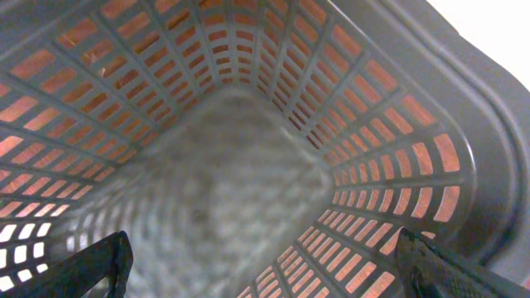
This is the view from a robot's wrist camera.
How far ahead of your fingertips is the grey basket located at (365, 106), counting only the way the gripper faces? I need it in inches. Round it. Use a full sentence.
In the pointing direction, the distance still to close between the jaws and the grey basket located at (365, 106) is 6 in.
What planar nudge makes the fingers point straight at the grey basket located at (365, 106)? I need it in inches. Round it. Use a full sentence.
The gripper is lined up with the grey basket located at (365, 106) once it moves 3 in right and 0 in up.
